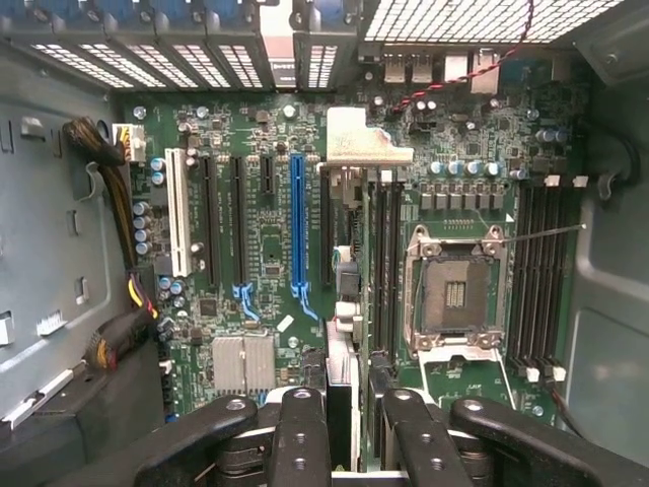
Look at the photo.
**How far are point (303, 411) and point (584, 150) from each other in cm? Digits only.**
29.0

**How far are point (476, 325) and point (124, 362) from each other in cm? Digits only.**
24.1

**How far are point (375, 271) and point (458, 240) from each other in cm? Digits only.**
6.3

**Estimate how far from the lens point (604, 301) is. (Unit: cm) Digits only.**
27.1

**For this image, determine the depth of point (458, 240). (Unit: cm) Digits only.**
28.5

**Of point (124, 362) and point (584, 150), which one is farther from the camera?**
point (584, 150)

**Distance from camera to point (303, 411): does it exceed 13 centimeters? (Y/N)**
N

